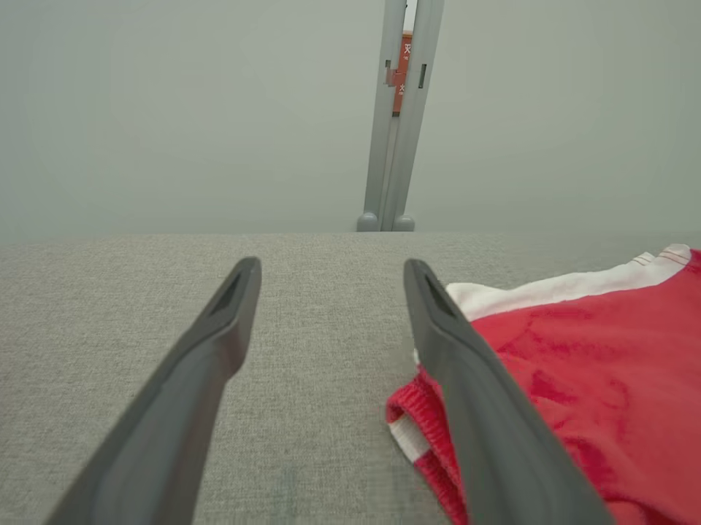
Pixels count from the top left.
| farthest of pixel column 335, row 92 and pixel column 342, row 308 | Pixel column 335, row 92 |
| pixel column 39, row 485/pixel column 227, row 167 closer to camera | Pixel column 39, row 485 |
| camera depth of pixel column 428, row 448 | 0.174 metres |
